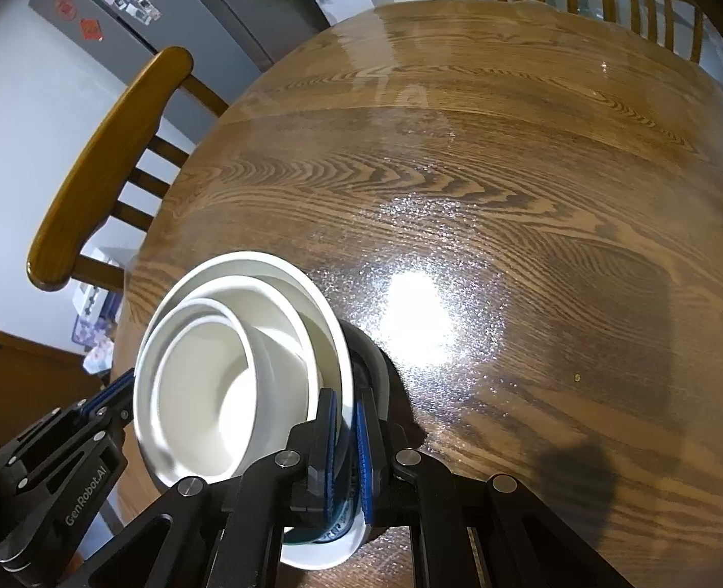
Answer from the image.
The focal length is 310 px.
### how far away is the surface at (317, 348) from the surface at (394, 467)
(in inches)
2.4 inches.

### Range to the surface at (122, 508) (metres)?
0.205 metres.

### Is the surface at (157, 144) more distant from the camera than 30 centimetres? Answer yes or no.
Yes.

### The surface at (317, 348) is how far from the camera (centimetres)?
12.1 centimetres.

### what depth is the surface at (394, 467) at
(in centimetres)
7.3 centimetres.

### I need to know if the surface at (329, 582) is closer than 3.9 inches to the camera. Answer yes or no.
No.

